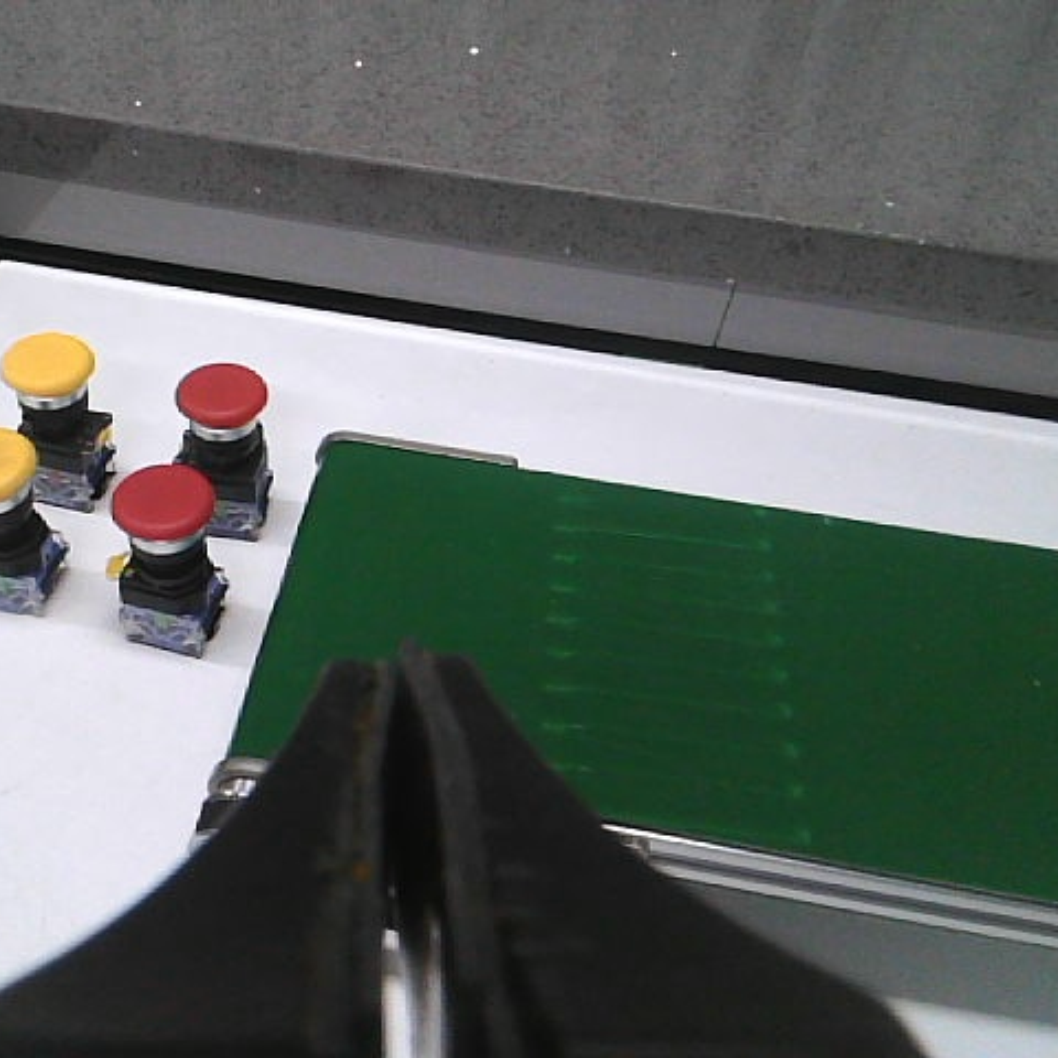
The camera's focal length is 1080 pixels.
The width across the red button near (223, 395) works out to 3.7 cm.
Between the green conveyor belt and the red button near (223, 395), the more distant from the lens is the red button.
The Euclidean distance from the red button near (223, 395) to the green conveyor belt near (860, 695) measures 26.2 cm.
